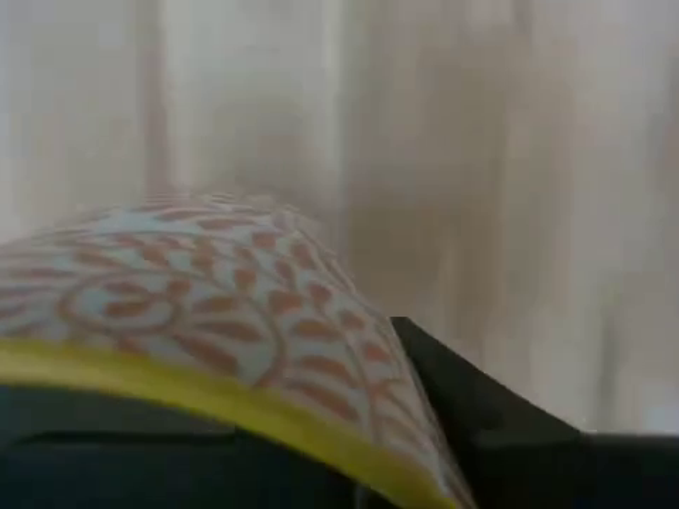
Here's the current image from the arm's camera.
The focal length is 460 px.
depth from camera for the spot at pixel (601, 125)
Answer: The spot at pixel (601, 125) is at a depth of 150 millimetres.
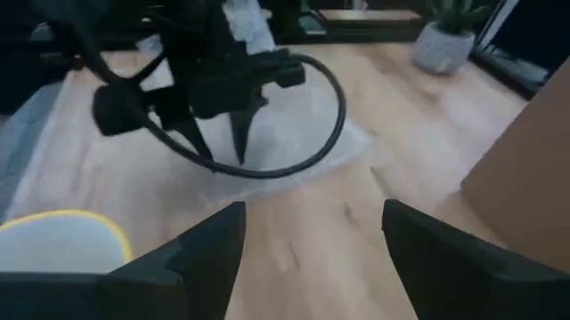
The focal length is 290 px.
depth from camera for the spot at pixel (450, 154)
Answer: The spot at pixel (450, 154) is at a depth of 378 millimetres.
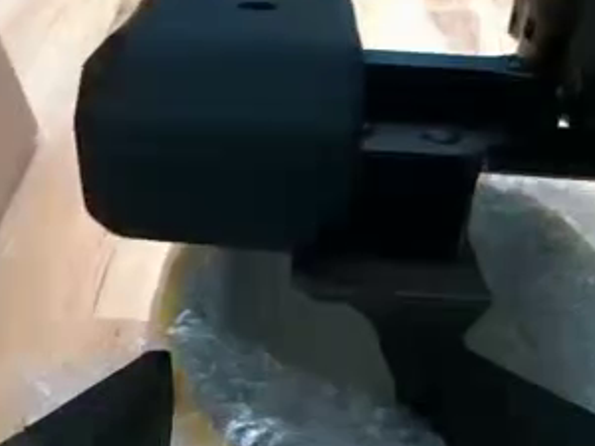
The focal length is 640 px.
depth from camera for the spot at pixel (50, 137)
Answer: The spot at pixel (50, 137) is at a depth of 304 millimetres.
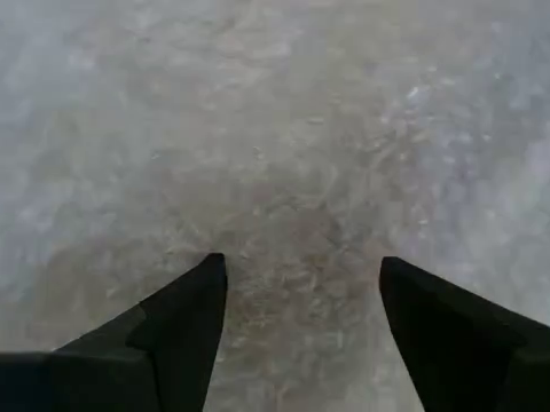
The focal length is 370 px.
depth from camera for the spot at pixel (315, 50)
Answer: The spot at pixel (315, 50) is at a depth of 111 millimetres.
